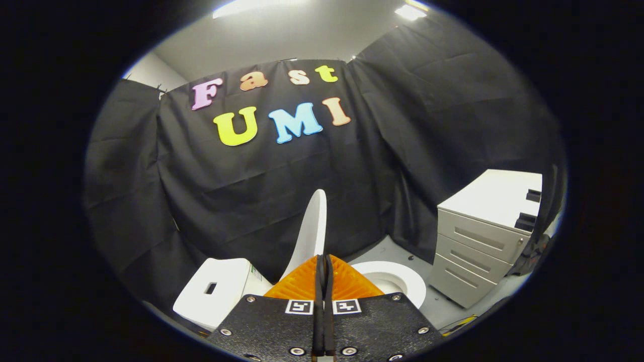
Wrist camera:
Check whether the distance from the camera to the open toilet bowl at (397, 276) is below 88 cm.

Yes.

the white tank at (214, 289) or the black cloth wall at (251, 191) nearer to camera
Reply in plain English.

The white tank, by the look of it.

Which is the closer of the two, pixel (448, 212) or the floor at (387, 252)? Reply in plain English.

Should be pixel (448, 212).

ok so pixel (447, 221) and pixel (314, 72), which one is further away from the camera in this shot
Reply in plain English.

My answer is pixel (314, 72).

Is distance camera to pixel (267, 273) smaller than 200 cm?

Yes.

